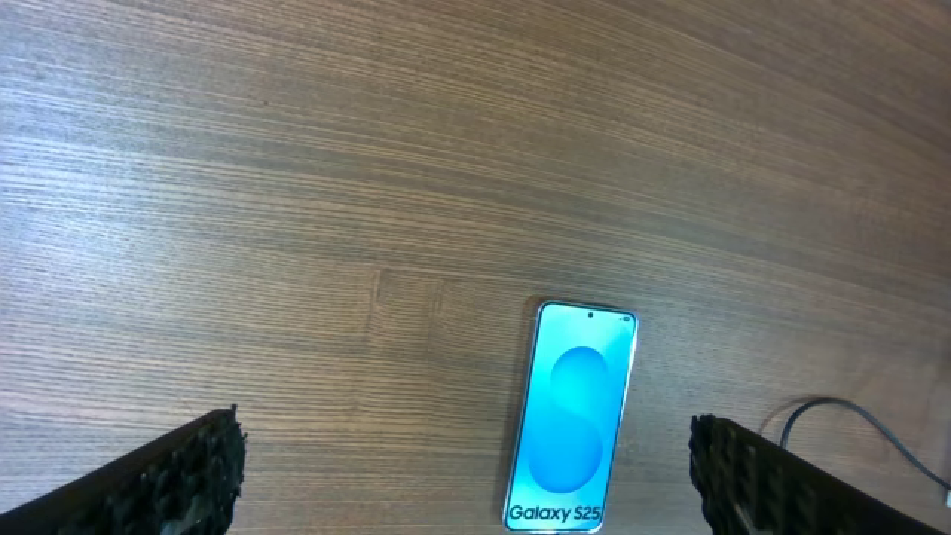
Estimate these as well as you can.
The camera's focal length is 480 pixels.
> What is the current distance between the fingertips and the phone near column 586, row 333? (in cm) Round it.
22cm
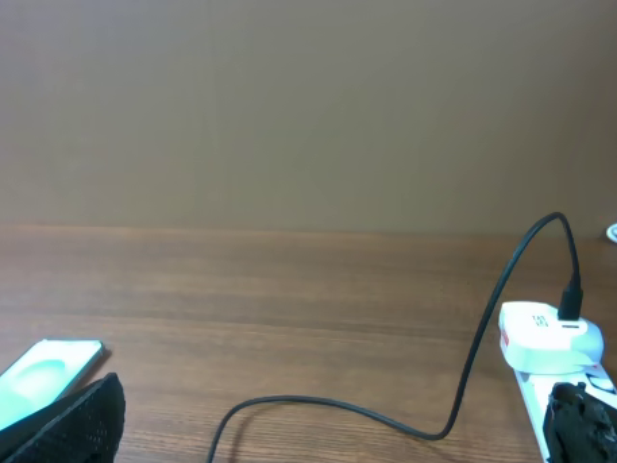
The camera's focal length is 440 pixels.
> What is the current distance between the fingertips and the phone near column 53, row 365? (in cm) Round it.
38cm
